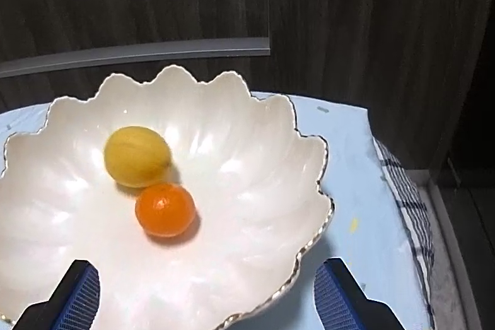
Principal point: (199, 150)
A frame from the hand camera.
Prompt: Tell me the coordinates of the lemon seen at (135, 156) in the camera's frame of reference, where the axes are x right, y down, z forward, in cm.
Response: (-5.8, -0.5, 32.1)

